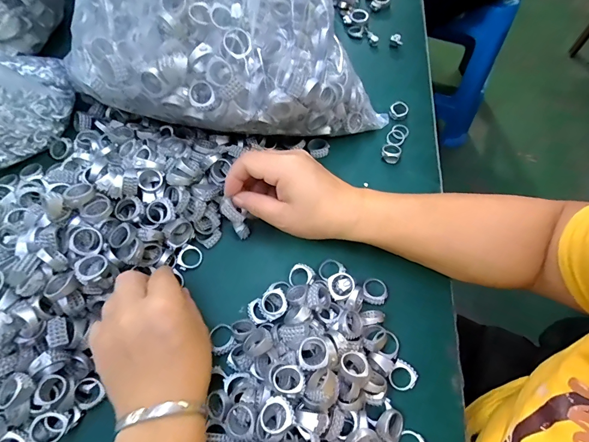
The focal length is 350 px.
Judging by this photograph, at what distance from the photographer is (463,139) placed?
118.8 cm

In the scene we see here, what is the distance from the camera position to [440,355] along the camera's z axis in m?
0.300

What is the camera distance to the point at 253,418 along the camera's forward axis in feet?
0.832

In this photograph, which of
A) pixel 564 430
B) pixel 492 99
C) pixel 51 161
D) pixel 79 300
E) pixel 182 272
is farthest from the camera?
pixel 492 99

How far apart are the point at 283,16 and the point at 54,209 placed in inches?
10.34

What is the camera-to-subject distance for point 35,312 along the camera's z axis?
27.6 centimetres

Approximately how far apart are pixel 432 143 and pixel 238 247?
25.2cm

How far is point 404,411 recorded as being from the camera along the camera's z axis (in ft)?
0.922

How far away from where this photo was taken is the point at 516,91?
1.053 meters

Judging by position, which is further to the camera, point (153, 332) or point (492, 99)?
point (492, 99)

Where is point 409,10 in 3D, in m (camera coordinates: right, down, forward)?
(0.168, -0.306, 0.494)

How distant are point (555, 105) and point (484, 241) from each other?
1.145 metres

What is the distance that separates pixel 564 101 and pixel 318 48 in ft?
3.857

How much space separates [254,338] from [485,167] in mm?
1125

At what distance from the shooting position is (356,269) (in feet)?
1.097

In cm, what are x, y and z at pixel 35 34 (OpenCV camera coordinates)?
(-30.9, -22.5, 44.4)

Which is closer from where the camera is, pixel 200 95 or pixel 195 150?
pixel 200 95

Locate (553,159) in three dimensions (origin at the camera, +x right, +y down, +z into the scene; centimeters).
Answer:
(88.6, -21.0, 112.0)

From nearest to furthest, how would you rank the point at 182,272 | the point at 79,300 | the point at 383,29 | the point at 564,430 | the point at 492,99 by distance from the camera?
the point at 564,430
the point at 79,300
the point at 182,272
the point at 383,29
the point at 492,99

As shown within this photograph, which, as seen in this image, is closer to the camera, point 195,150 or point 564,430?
point 564,430

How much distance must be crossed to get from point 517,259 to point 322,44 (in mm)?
268

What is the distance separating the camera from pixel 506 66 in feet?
3.325

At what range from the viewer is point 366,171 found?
0.383m
